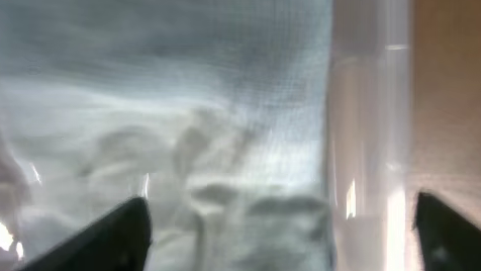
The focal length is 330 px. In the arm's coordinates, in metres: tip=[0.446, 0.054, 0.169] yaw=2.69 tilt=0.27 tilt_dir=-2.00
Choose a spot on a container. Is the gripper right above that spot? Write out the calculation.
Container: pixel (369, 92)
Where the gripper would land: (271, 105)
Gap right in the picture: about 0.079 m
Gap up in the picture: about 0.011 m
Picture right, in the arm's axes = (cos(yaw), sin(yaw)) = (cos(2.69), sin(2.69)) = (-0.900, 0.436)
Picture up, in the arm's axes = (-sin(yaw), cos(yaw)) = (-0.436, -0.900)
Move = gap right * picture right + gap up * picture up = 0.079 * (-0.900, 0.436) + 0.011 * (-0.436, -0.900) = (-0.076, 0.025) m
New position = tip + move = (0.446, 0.054) + (-0.076, 0.025) = (0.370, 0.079) m
Distance to move = sqrt((-0.076)^2 + 0.025^2) = 0.080 m
Lined up (within 0.02 m)? 0.080 >= 0.02, so no
